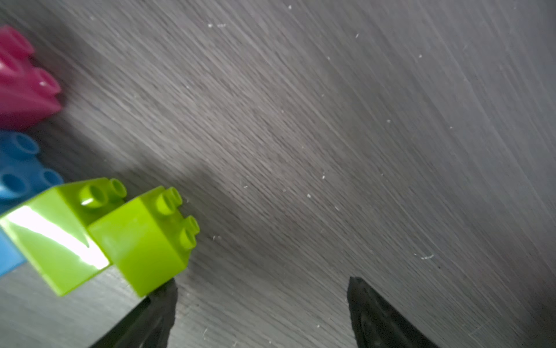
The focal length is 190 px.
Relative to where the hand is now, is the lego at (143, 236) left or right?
left
